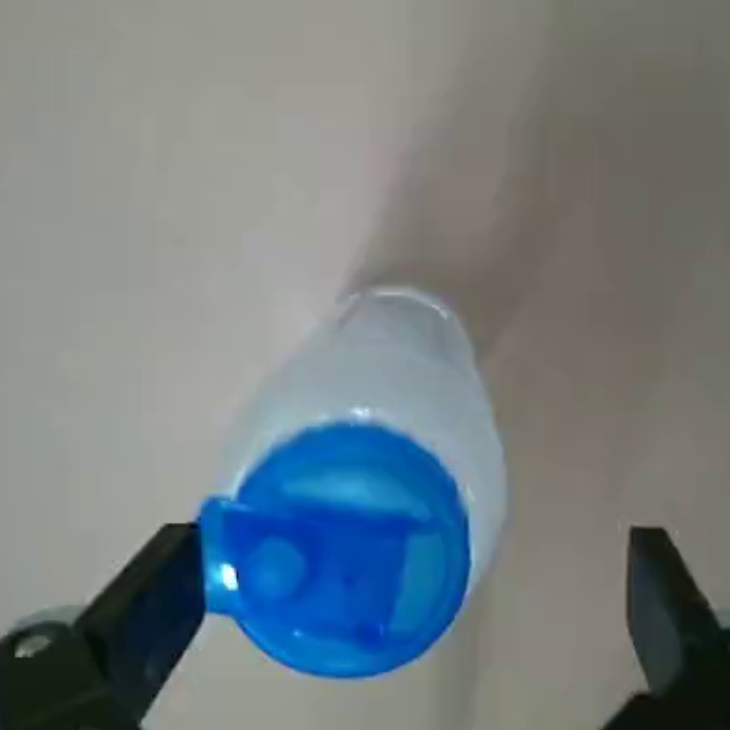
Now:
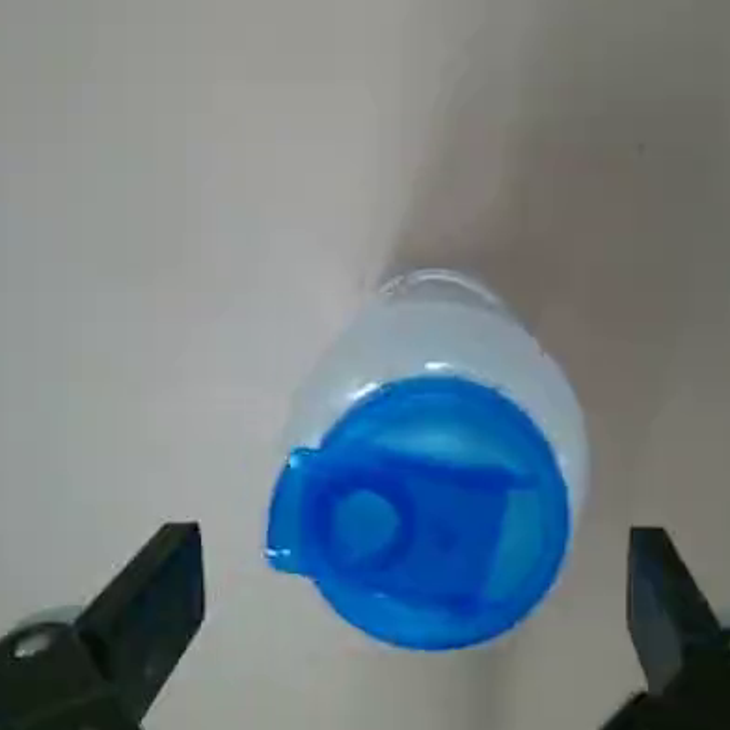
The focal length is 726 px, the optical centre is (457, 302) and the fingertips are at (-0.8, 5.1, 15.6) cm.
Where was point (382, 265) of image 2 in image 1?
[350, 276]
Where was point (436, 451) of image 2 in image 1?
[345, 496]
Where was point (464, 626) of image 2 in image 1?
[373, 656]
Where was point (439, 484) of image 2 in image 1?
[344, 530]
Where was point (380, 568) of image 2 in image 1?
[293, 606]
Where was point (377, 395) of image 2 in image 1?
[292, 442]
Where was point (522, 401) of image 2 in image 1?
[431, 445]
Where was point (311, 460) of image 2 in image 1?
[226, 509]
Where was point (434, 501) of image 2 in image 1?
[340, 546]
